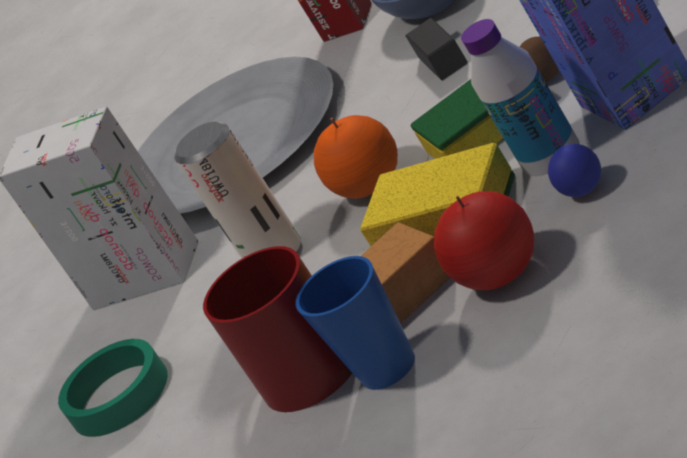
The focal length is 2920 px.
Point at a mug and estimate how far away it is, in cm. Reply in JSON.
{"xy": [273, 330], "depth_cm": 227.0}
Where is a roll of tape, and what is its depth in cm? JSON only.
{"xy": [124, 401], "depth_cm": 241.6}
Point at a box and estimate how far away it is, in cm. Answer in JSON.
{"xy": [99, 208], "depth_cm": 252.6}
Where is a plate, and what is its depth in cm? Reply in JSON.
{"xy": [254, 114], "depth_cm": 273.0}
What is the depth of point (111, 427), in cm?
242.5
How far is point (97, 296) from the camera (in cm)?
259.1
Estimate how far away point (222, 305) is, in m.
2.33
